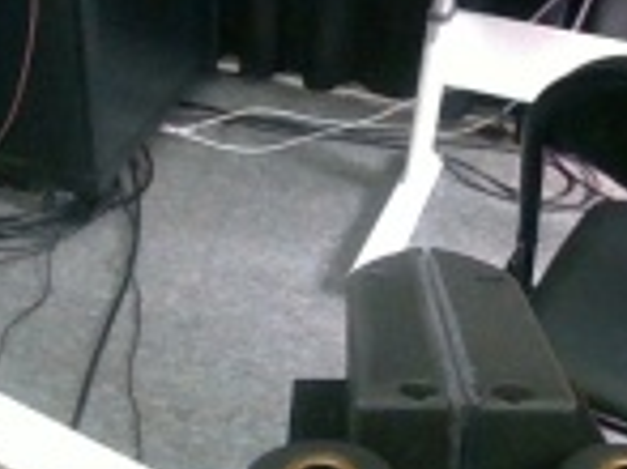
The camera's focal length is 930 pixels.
Please report the distance between the lens and the point at column 343, row 249.
The distance between the lens and the point at column 343, row 249 is 5.7 feet.
Distance, the point at column 147, row 432 to the point at column 309, row 292?
The estimated distance from the point at column 309, row 292 to the point at column 147, row 432 is 1.4 feet.
Could you estimate how far the point at column 266, row 70 is from the camera?
The point at column 266, row 70 is at a depth of 7.4 feet.
Say which is more distant from the camera: the point at column 309, row 292 or the point at column 147, row 432.
Between the point at column 309, row 292 and the point at column 147, row 432, the one lying at greater depth is the point at column 309, row 292.
Please determine whether the point at column 134, row 66 is closer to the camera than the point at column 326, row 95. (Y/N)
Y
For this image, determine the depth of the point at column 44, row 202.
The point at column 44, row 202 lies at roughly 5.7 feet from the camera.
